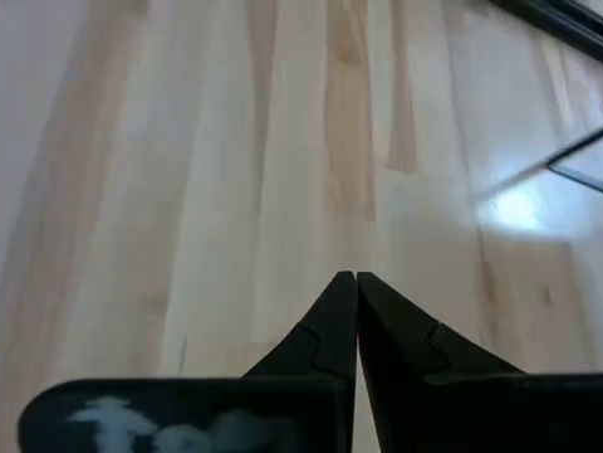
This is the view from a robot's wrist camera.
Does point 33,44 lie farther from the camera than point 34,315? Answer: Yes.
How far into the scene is point 109,100, counting from the camera? Round it. Answer in a sentence. Answer: It's roughly 25cm from the lens.
Estimate depth: point 65,176. Round it. Answer in a sentence. Answer: The camera is 22cm from point 65,176.
